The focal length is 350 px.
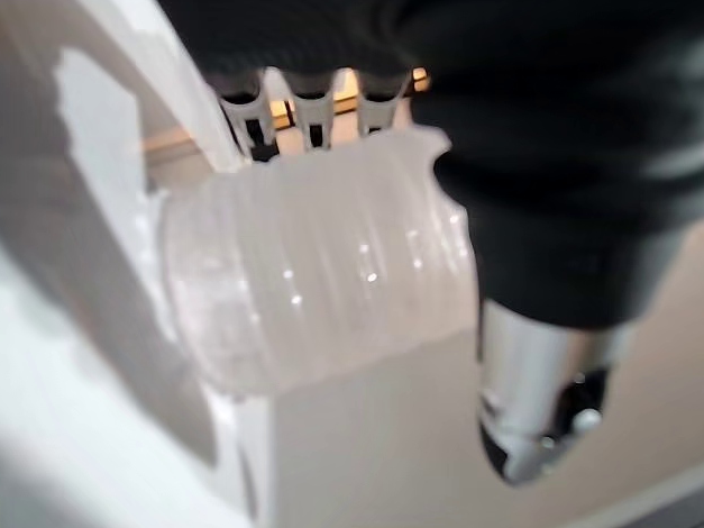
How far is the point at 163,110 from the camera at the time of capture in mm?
141

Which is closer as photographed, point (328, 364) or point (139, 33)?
point (328, 364)

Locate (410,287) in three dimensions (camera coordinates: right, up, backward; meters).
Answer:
(0.016, -0.007, -0.098)

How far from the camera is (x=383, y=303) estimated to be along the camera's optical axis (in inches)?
3.86

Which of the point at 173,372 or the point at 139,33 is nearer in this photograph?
the point at 173,372

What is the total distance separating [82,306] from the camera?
0.07 meters

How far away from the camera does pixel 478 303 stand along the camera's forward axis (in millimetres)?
74

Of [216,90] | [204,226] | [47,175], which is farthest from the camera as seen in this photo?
[216,90]

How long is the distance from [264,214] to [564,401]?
82 millimetres

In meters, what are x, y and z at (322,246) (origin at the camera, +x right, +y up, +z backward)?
(-0.008, 0.005, -0.094)

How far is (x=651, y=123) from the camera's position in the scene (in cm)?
4.3

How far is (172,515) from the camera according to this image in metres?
0.09

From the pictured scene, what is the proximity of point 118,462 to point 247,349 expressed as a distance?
35 millimetres

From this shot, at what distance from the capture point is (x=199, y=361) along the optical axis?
0.09 meters

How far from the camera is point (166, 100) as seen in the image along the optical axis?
0.14 m

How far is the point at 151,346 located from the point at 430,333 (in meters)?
0.08

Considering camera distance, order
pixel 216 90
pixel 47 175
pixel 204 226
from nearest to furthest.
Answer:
pixel 47 175, pixel 204 226, pixel 216 90

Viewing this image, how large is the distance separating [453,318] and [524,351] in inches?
1.45

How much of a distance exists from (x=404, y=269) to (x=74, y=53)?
9.9 centimetres

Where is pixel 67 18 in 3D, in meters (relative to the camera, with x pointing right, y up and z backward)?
(-0.069, 0.060, -0.090)

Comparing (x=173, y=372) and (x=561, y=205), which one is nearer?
(x=561, y=205)

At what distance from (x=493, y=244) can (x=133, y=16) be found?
0.15 meters

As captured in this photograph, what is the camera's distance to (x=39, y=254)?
66mm
